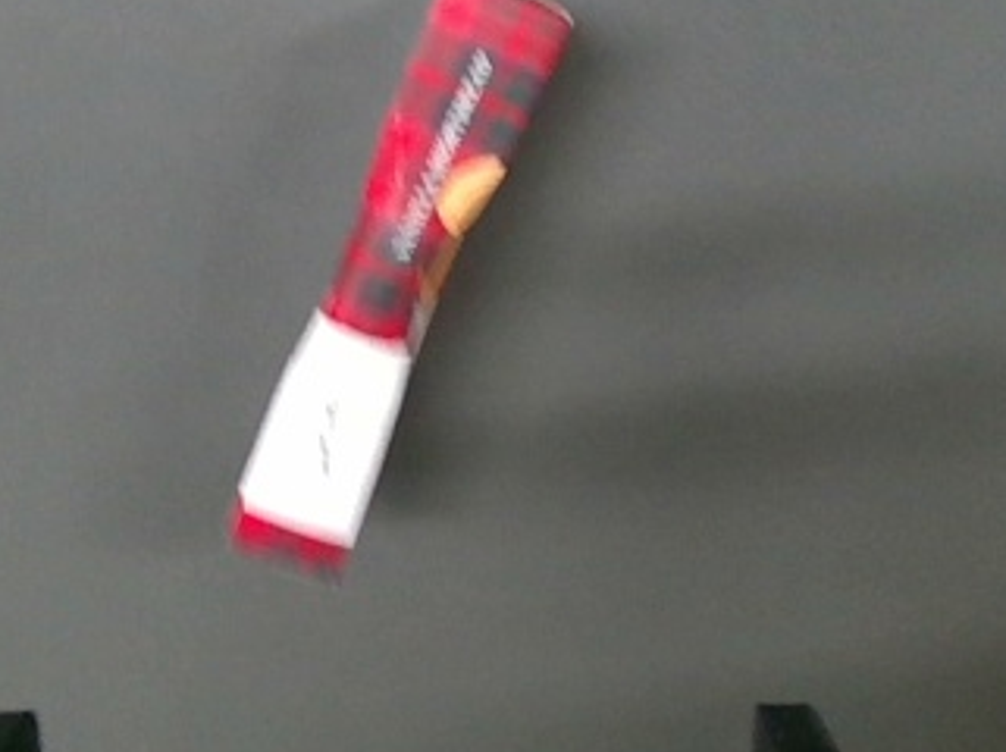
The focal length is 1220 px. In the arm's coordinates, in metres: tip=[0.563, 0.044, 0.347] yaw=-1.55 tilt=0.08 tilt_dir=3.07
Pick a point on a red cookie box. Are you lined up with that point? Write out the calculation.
Red cookie box: pixel (408, 305)
Where the gripper would land: (444, 294)
Error right in the image ≈ -0.011 m
Error up in the image ≈ 0.000 m
Image right, in the arm's axes = (cos(yaw), sin(yaw)) = (cos(-1.55), sin(-1.55)) = (0.021, -1.000)
Image up, in the arm's axes = (-sin(yaw), cos(yaw)) = (1.000, 0.021)
Move = error right × image right + error up × image up = -0.011 × (0.021, -1.000) + 0.000 × (1.000, 0.021) = (0.000, 0.011) m
Goal = tip + move = (0.563, 0.044) + (0.000, 0.011) = (0.563, 0.055) m
Length of the move = √(0.000² + 0.011²) = 0.011 m
Lined up (within 0.02 m)? 0.011 < 0.02, so yes
